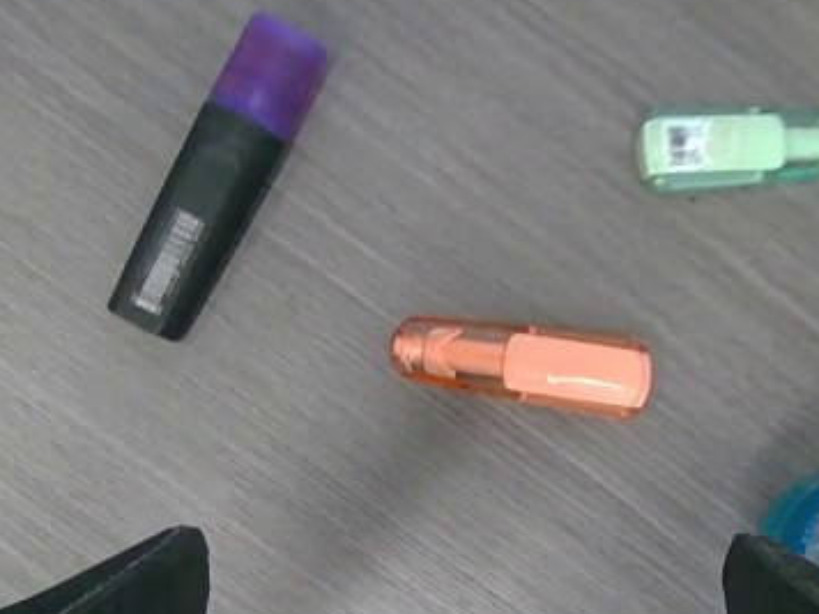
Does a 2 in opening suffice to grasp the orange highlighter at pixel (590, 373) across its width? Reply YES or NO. YES
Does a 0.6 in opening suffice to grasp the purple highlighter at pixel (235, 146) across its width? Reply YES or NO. NO
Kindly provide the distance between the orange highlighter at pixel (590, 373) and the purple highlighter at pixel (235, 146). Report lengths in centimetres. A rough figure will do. 13 cm
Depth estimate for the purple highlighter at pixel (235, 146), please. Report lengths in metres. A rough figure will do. 0.28 m
